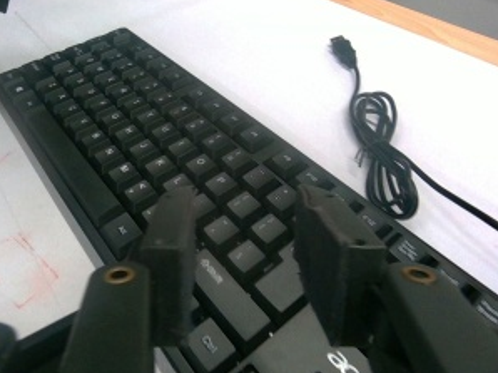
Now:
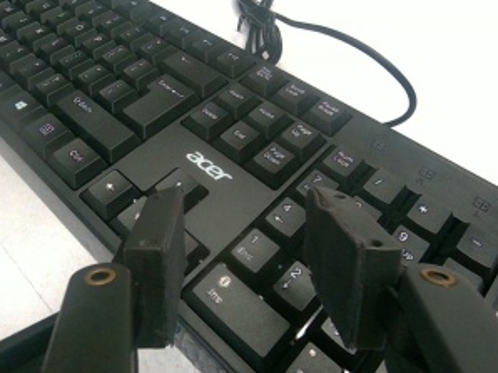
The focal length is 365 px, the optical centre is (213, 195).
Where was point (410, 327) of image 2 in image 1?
on the gripper
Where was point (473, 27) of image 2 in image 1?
out of view
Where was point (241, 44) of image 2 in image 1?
[360, 179]
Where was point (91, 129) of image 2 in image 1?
[222, 307]
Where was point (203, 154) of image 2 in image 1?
[345, 356]
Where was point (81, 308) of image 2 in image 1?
on the gripper
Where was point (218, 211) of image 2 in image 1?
out of view
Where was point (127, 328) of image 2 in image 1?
on the gripper
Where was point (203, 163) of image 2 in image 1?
[346, 368]
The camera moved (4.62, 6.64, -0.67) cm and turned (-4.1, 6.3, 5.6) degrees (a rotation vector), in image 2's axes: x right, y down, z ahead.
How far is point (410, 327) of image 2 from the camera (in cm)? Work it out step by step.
In image 1: it moves with the camera, so can't triangulate
Estimated depth ≈ 6.2 cm
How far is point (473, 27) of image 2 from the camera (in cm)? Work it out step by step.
In image 1: out of view, so can't triangulate
Estimated depth ≈ 25.9 cm
